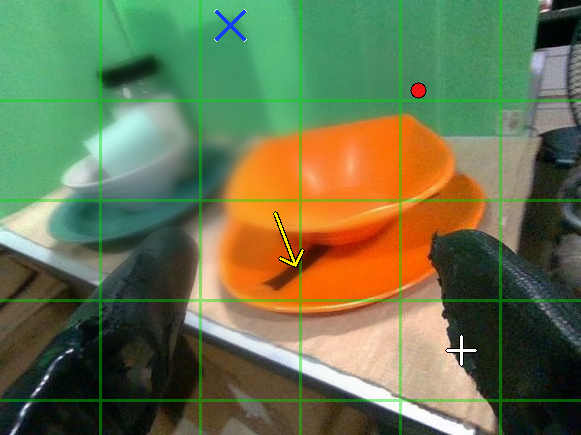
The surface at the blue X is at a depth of 50.9 cm.
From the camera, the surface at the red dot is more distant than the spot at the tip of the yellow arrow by 12.4 cm.
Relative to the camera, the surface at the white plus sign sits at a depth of 8.6 cm.
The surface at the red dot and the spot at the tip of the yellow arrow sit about 26.2 cm from each other.
